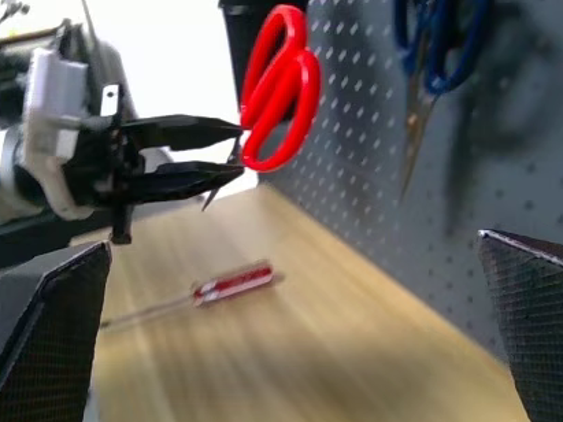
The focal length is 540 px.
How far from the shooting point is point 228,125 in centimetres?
37.7

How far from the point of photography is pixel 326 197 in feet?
2.079

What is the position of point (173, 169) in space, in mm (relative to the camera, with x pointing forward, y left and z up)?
(359, 73, 28)

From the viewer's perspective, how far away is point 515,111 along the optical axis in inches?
12.50

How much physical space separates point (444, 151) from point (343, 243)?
0.856 ft

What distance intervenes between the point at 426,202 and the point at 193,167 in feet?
0.622

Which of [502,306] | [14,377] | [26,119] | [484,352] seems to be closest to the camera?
[14,377]

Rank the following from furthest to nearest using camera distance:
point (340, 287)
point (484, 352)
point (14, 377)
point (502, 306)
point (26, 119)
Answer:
point (340, 287) → point (484, 352) → point (26, 119) → point (502, 306) → point (14, 377)

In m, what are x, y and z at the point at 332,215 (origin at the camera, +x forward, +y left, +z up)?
(0.637, -0.059, -0.006)

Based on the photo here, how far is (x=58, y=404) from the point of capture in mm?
72

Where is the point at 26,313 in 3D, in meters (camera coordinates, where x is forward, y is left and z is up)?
(0.068, 0.033, -0.013)

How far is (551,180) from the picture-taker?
1.021ft

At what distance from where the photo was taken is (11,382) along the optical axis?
2.39 inches

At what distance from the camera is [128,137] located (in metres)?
0.356

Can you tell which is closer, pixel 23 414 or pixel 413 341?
pixel 23 414

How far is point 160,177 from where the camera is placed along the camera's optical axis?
1.169 ft

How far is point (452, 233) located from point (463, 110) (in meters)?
0.101

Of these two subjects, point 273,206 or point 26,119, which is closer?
point 26,119

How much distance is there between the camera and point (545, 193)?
12.48 inches

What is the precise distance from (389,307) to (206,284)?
19.5 centimetres

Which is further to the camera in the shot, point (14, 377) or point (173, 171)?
point (173, 171)

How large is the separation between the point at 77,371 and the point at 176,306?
0.502 metres

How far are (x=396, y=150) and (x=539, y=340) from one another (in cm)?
37.8
